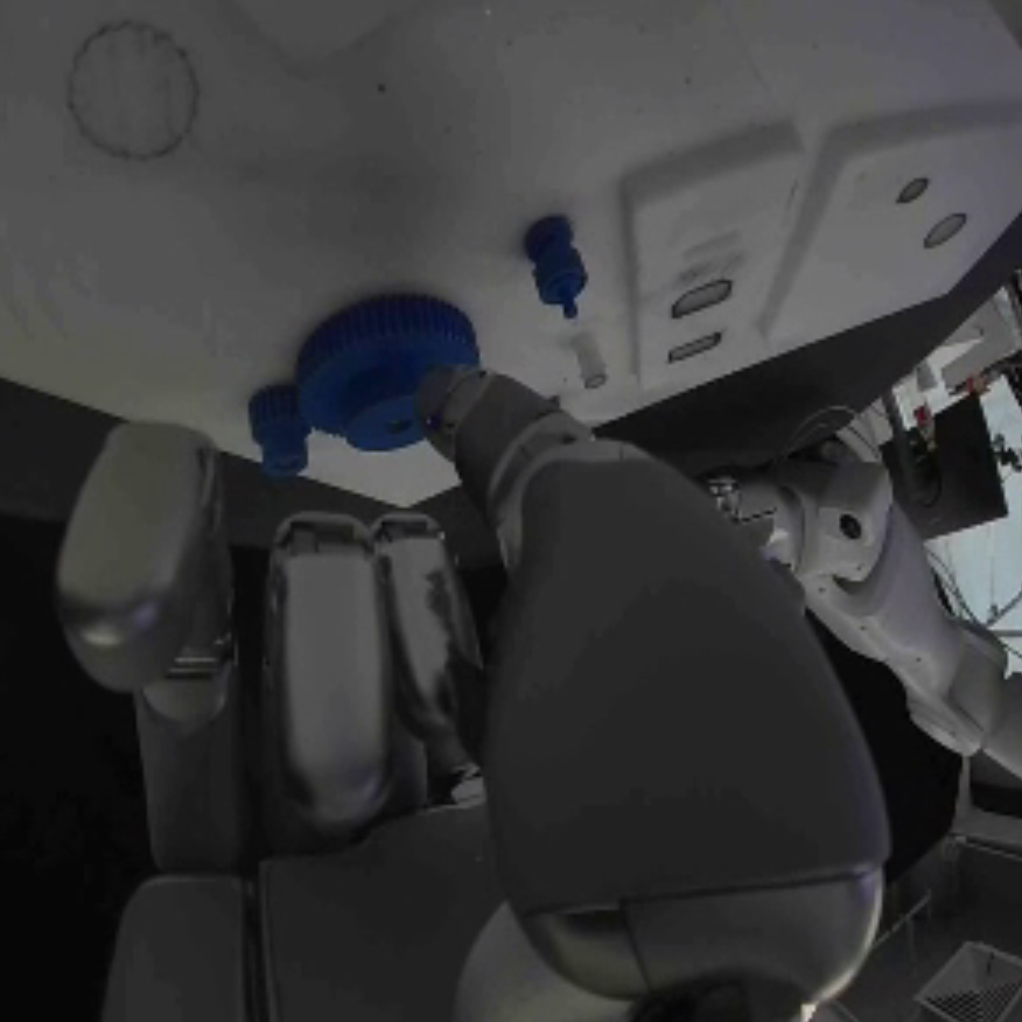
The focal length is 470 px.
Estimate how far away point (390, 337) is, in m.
0.125
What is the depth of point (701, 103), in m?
0.087
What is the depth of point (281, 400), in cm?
14.3
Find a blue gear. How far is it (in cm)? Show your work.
Position in the image: (362, 369)
Endpoints: (329, 433), (431, 299)
Size in the image = √((431 - 329)² + (433 - 299)²) = 168 px
Real size ≈ 4.8 cm
Depth = focal length · real size / size in the image = 470 · 4.8 / 168 = 13.4 cm
